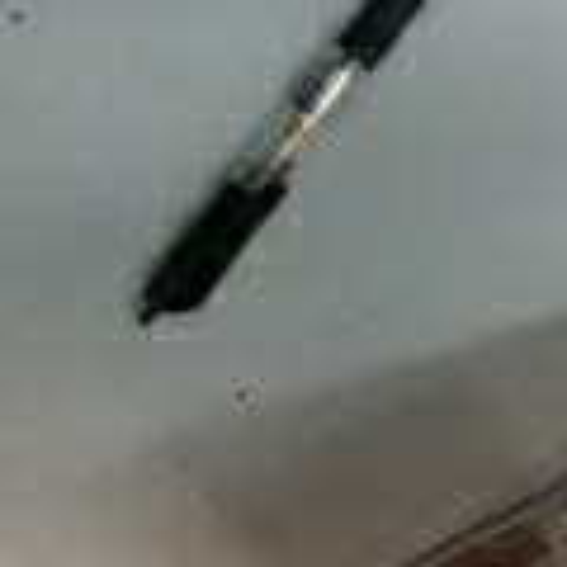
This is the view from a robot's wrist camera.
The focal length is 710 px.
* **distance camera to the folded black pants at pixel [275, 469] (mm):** not in this picture
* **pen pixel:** [252, 167]
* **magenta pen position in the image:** no magenta pen in this image
